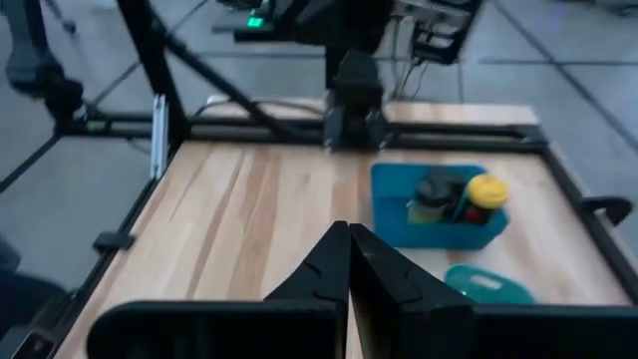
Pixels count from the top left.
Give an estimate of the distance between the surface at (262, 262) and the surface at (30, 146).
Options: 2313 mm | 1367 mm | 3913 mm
2313 mm
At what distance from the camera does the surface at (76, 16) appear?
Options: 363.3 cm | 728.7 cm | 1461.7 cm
363.3 cm
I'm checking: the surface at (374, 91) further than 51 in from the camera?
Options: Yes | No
No
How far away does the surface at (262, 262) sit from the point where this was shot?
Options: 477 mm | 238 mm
477 mm
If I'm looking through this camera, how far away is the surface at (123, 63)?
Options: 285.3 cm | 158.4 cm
285.3 cm
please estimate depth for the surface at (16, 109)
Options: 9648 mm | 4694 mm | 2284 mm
2284 mm
